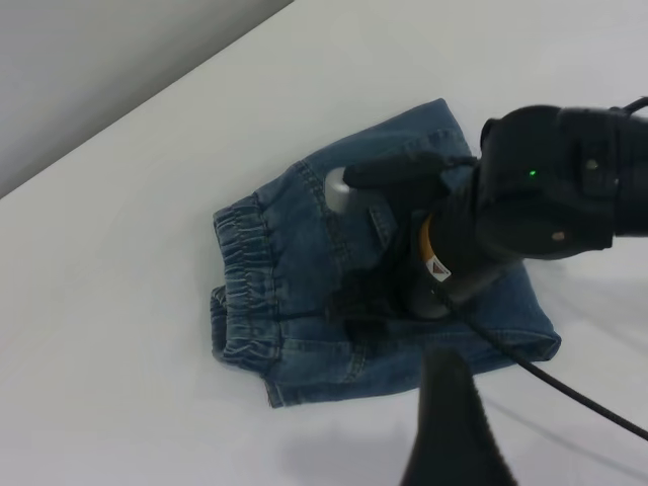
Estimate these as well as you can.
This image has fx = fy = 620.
the pants at [293, 334] range from camera = 46.4 centimeters
the waistband at [242, 295] distance from viewpoint = 47.2 centimeters
sensor-to-spot at pixel [62, 269] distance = 52.5 centimeters
est. distance the spot at pixel [493, 99] to the spot at pixel [74, 81] = 35.8 centimeters
the pants at [293, 334] / the spot at pixel [62, 269] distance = 21.1 centimeters
the spot at pixel [74, 81] distance from viewpoint = 53.1 centimeters
